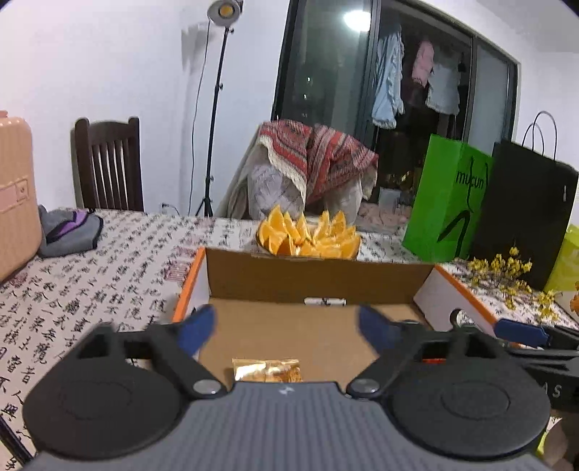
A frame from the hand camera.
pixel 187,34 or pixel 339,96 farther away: pixel 339,96
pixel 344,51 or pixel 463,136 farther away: pixel 463,136
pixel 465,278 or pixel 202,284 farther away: pixel 465,278
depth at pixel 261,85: 1.58 metres
